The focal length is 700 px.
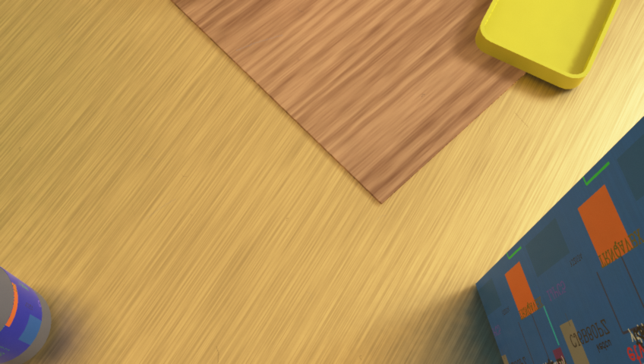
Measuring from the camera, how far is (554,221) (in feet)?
0.896

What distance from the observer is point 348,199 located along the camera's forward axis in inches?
15.89

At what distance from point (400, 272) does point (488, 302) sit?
1.96 inches

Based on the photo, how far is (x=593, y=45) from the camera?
444mm

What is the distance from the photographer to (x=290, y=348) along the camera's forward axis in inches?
14.57

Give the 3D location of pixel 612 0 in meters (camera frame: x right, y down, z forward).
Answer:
(0.191, -0.119, 0.458)

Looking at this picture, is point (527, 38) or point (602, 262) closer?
point (602, 262)

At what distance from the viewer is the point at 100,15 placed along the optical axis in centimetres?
44.4

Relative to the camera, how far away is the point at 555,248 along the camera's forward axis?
0.278 meters

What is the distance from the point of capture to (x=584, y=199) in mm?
247

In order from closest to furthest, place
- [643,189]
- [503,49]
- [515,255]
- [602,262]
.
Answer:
[643,189] < [602,262] < [515,255] < [503,49]

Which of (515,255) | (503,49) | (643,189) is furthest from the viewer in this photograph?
(503,49)

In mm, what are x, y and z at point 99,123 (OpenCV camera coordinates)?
(-133, -35, 415)

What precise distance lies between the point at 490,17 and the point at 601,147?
0.108 m

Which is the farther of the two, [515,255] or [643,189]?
[515,255]

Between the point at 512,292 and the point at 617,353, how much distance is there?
0.284 feet

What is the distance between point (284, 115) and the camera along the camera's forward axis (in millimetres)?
422

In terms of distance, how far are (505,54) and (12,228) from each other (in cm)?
30.8

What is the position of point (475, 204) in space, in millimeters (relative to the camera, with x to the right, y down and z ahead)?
(89, 13, 405)

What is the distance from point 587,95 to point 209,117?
0.234 metres

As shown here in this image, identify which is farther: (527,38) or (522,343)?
(527,38)

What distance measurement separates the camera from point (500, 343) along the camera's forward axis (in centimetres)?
36.9
